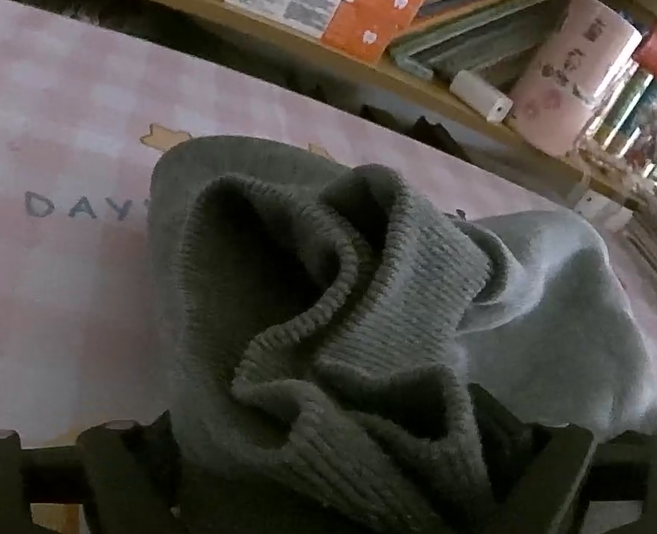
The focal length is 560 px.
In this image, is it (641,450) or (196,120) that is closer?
(641,450)

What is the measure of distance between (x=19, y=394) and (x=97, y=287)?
0.186ft

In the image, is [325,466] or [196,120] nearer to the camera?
[325,466]

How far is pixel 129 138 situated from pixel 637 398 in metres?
0.26

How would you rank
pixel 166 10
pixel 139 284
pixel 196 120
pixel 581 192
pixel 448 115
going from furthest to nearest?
pixel 581 192, pixel 448 115, pixel 166 10, pixel 196 120, pixel 139 284

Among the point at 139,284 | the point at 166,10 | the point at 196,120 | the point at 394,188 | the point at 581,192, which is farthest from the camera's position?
the point at 581,192

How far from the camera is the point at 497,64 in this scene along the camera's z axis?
1.795 ft

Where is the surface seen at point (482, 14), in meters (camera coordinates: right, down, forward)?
(0.155, -0.255, 0.512)

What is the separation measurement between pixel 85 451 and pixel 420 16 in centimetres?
51.1

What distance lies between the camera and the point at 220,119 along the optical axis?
0.34m

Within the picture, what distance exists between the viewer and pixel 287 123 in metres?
0.39

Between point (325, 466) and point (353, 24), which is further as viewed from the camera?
point (353, 24)

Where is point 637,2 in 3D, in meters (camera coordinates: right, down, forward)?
(0.401, -0.344, 0.589)

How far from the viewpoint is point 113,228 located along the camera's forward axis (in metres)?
0.22

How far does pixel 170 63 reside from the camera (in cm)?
37.2

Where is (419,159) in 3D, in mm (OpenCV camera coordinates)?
(75, -89, 455)

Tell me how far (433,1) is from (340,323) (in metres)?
0.49

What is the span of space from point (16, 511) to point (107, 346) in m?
0.12

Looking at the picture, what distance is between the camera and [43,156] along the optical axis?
23.2cm

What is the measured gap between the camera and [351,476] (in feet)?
0.29

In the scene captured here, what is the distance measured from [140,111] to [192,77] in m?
0.08

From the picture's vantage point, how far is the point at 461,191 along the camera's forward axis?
0.44 m

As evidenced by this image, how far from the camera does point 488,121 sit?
51.9 centimetres
